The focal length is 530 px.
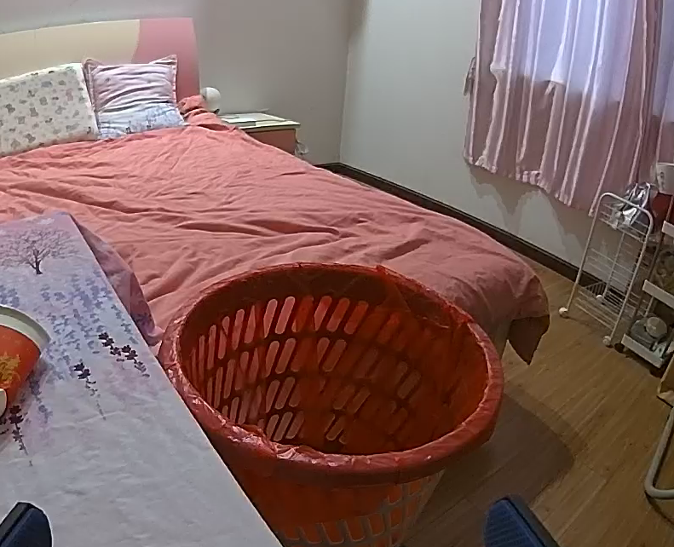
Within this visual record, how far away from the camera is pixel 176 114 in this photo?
2.309 m

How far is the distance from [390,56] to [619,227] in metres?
1.763

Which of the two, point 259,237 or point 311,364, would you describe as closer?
point 311,364

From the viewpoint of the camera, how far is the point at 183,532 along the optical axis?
0.230 metres

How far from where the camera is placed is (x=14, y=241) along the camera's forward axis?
20.66 inches

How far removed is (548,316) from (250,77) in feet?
7.223

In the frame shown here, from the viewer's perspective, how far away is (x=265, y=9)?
2.732 metres

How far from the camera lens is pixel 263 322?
52.8 centimetres

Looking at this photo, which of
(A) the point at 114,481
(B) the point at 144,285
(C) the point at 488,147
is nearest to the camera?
(A) the point at 114,481

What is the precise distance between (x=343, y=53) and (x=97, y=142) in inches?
71.40

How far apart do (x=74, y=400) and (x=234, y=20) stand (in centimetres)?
279.4

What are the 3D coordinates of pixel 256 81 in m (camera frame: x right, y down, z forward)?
(-0.431, -1.124, 2.892)

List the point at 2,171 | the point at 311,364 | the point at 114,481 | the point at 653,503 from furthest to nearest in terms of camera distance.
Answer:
the point at 2,171 > the point at 653,503 > the point at 311,364 > the point at 114,481

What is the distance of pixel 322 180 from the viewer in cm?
172.8

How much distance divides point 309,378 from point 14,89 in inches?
80.53

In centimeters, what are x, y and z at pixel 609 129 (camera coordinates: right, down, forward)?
(123.5, -68.3, 209.6)

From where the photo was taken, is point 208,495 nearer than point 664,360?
Yes

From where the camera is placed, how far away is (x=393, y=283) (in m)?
0.521

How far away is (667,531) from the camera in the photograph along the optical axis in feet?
3.538

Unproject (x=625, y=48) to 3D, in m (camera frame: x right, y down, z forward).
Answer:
(1.295, -1.036, 1.936)

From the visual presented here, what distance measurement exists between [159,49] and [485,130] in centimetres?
168.1

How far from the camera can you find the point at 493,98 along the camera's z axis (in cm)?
253.5

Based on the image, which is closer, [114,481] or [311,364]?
[114,481]
